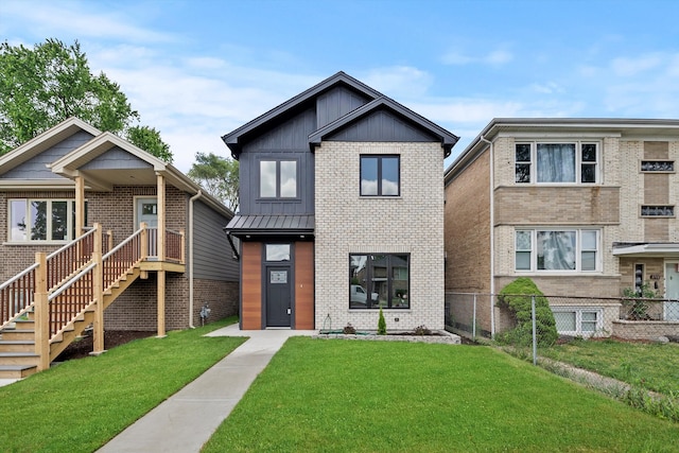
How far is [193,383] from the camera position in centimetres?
705

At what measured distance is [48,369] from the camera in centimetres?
827

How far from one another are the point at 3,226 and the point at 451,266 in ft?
56.0

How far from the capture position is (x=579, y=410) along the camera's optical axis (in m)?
5.42

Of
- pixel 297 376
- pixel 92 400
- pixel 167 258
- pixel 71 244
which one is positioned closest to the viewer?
pixel 92 400

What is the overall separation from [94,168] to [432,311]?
1084cm

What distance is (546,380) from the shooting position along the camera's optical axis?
6918 millimetres

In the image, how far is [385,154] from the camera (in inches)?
513

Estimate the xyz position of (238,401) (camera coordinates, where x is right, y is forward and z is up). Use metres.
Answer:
(-1.45, 6.00, -2.51)

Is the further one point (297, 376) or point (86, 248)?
point (86, 248)

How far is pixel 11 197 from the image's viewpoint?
14.6 meters

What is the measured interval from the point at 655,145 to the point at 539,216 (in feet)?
15.8

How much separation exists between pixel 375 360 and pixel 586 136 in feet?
33.6

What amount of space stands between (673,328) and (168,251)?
15665 mm

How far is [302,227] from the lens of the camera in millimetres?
12594

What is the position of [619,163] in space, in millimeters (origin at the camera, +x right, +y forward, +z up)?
(8993, 13461, 2014)

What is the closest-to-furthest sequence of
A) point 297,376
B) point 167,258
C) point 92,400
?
1. point 92,400
2. point 297,376
3. point 167,258

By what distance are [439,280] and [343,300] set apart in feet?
9.85

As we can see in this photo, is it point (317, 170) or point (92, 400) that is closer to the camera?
point (92, 400)

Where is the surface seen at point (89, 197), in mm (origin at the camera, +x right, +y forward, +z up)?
(-8518, 14266, 977)

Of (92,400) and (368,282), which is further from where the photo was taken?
(368,282)

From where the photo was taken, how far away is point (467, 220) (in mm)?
16250

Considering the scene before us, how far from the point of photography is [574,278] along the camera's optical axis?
13062mm
